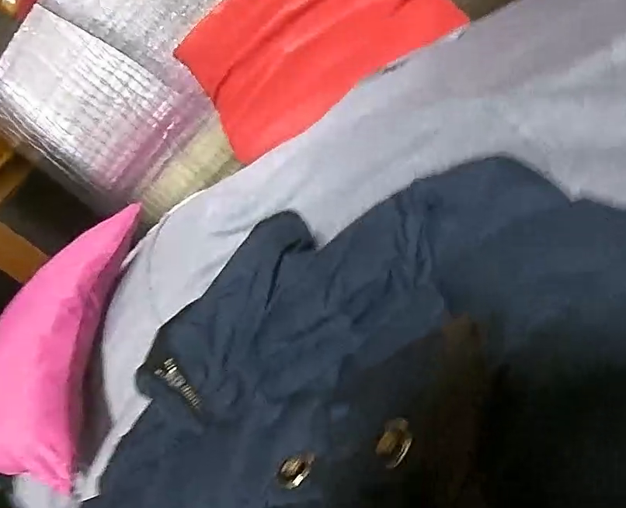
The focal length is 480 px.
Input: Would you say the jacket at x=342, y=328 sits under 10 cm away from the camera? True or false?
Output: False.
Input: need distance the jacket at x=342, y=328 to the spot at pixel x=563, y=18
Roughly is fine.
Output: About 36 cm.
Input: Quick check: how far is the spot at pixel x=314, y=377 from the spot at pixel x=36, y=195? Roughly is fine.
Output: About 102 cm.
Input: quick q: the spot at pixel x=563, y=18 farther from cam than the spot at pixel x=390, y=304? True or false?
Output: True.
